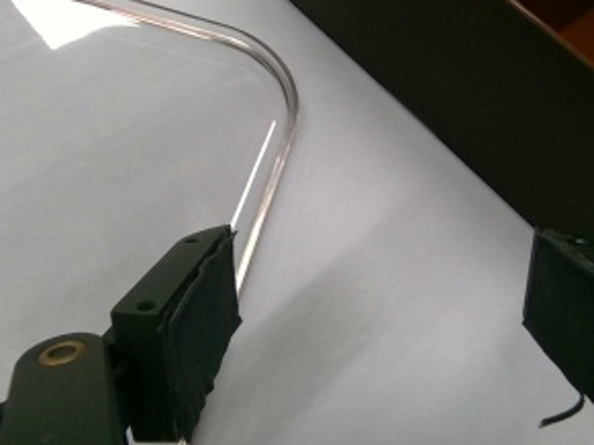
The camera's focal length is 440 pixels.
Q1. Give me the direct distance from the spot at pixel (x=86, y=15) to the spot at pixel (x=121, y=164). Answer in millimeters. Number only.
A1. 73

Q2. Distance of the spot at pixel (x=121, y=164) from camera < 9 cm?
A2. no

